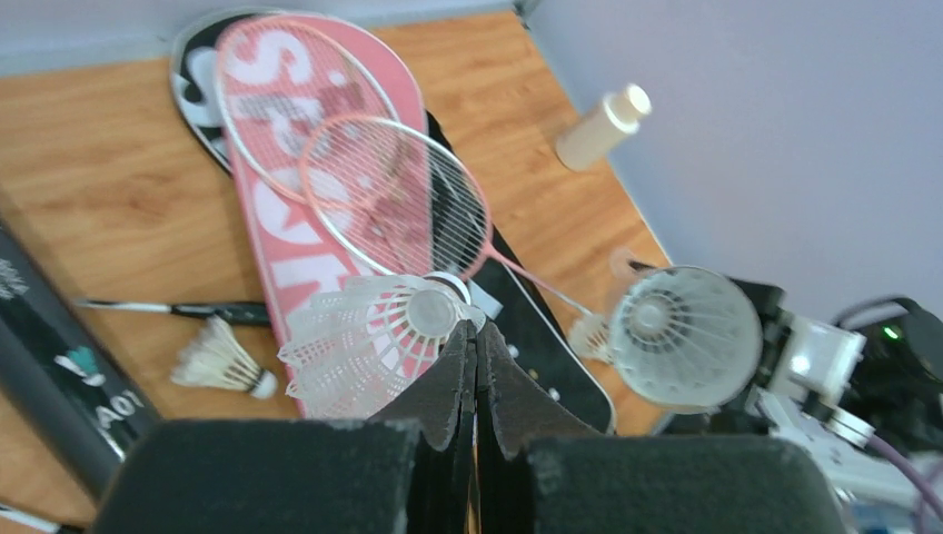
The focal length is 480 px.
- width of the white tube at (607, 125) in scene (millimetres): 62
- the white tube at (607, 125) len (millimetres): 162
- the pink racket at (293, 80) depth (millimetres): 550
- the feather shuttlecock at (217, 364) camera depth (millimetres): 413
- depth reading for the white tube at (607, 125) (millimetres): 708
